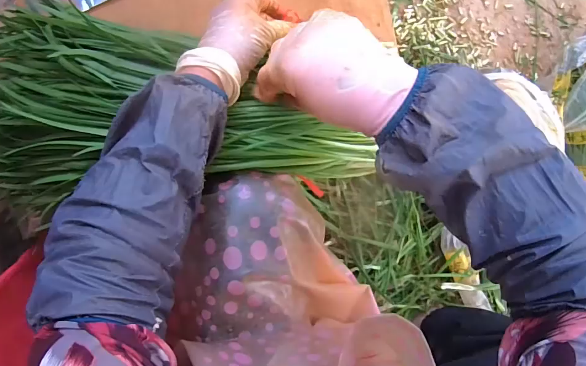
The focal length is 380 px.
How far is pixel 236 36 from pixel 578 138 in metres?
0.795

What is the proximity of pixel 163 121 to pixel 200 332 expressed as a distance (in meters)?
0.203

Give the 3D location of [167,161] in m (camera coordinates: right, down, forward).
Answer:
(-0.084, -0.015, 0.245)

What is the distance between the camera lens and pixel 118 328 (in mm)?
191

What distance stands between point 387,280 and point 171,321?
400mm

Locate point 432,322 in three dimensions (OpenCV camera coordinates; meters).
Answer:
(0.254, 0.255, 0.624)

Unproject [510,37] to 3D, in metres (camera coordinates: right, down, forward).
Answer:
(0.523, -0.350, 0.753)

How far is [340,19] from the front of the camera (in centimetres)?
25.4

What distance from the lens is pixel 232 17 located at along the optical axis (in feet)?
0.952

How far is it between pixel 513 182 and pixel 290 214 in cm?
19.3

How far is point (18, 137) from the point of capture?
0.322 metres

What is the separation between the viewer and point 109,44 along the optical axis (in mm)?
323

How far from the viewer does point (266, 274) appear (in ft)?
1.064

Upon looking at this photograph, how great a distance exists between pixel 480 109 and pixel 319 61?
0.357 ft

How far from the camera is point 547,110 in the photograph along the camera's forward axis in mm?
602

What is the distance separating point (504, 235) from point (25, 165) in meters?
0.434

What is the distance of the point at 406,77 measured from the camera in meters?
0.228

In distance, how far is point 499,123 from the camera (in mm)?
198
